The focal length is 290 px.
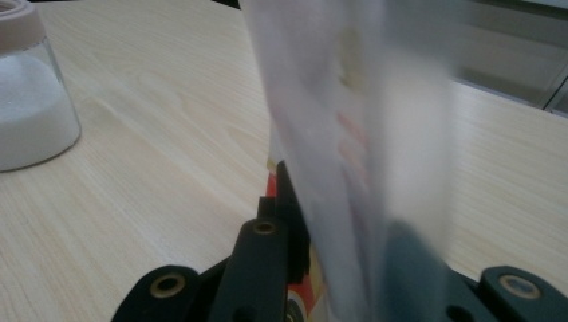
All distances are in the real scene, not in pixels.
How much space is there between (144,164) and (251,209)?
9.0 centimetres

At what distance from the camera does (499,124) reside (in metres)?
0.326

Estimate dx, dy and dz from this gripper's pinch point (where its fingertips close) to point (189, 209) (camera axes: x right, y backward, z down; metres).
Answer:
(-0.068, -0.071, 0.024)

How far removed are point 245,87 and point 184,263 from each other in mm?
223

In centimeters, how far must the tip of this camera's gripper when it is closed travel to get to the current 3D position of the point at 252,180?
10.3

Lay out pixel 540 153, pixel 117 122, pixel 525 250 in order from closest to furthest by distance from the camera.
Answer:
pixel 525 250 → pixel 117 122 → pixel 540 153

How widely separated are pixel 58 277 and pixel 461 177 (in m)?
0.279

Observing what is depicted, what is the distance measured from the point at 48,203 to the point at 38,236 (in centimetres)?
2.6

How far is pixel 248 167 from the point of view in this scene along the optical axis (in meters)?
0.223

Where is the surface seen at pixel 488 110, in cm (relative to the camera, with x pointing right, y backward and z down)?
(24.9, -35.1, -6.1)

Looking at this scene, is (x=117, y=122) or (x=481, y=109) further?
(x=481, y=109)

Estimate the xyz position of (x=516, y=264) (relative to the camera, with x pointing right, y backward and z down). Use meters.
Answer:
(0.142, -0.176, 0.063)

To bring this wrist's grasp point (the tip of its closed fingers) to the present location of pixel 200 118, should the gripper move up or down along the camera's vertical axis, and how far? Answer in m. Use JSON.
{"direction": "up", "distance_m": 0.046}

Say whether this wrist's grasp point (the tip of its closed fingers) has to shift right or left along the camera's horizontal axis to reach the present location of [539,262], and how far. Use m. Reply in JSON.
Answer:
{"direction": "right", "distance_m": 0.150}

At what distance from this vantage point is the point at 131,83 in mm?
312

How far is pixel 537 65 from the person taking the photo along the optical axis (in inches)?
45.43

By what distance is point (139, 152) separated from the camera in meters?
0.223

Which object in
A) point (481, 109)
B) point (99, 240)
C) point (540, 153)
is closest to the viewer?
point (99, 240)

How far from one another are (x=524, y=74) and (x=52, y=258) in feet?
5.139

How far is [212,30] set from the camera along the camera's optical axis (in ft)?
1.617

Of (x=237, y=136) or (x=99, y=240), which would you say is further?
(x=237, y=136)

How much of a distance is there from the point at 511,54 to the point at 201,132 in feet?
4.519

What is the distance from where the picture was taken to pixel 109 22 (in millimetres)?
474

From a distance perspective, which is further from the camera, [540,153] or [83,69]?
[83,69]

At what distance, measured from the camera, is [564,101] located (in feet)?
3.996

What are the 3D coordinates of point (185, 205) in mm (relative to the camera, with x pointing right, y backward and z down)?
(-63, -186, 29)

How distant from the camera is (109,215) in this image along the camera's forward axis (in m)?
0.174
